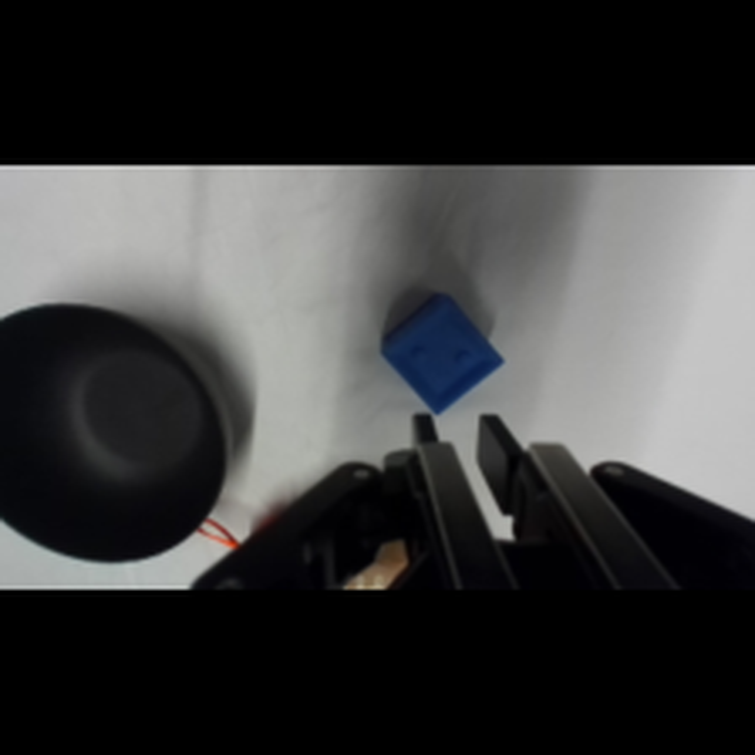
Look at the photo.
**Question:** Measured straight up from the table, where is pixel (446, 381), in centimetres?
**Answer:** It's 5.2cm up.

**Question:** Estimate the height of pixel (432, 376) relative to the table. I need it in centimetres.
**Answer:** Its height is 5.2cm.

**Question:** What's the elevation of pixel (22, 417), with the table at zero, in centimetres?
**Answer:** Its height is 2.7cm.

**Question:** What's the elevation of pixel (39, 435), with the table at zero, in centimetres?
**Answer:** Its height is 2.1cm.

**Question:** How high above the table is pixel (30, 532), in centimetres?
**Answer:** It's 5.7cm up.

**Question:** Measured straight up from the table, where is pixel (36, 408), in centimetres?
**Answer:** It's 2.0cm up.

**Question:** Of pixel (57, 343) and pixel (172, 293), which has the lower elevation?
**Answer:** It's pixel (172, 293).

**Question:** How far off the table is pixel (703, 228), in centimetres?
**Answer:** It's 0.0cm up.

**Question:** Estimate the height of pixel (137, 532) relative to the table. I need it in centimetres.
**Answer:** It's 4.1cm up.

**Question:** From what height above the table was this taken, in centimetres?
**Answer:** The camera is at 29.9cm.

